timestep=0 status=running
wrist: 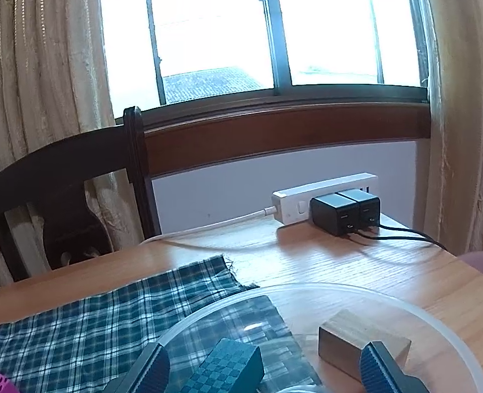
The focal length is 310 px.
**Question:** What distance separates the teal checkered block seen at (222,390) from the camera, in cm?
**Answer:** 15.0

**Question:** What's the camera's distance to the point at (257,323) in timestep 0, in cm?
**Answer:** 25.2

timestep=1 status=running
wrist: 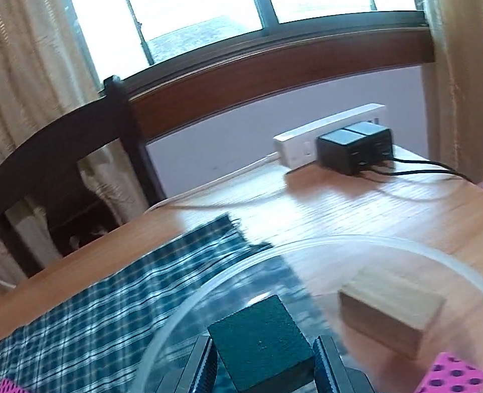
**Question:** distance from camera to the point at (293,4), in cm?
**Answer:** 76.6

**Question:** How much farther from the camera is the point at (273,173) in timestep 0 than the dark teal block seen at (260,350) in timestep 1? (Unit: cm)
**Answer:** 73.6

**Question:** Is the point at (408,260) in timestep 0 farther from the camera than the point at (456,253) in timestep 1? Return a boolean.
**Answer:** true

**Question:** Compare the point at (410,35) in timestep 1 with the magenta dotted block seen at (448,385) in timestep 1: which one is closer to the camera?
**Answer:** magenta dotted block seen at (448,385) in timestep 1

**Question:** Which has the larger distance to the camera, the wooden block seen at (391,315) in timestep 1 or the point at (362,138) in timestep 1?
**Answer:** point at (362,138) in timestep 1

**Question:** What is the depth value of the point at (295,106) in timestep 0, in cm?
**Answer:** 80.4

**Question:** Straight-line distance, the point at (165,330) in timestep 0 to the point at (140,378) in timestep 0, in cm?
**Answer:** 19.1

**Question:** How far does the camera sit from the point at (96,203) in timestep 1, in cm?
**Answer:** 57.2

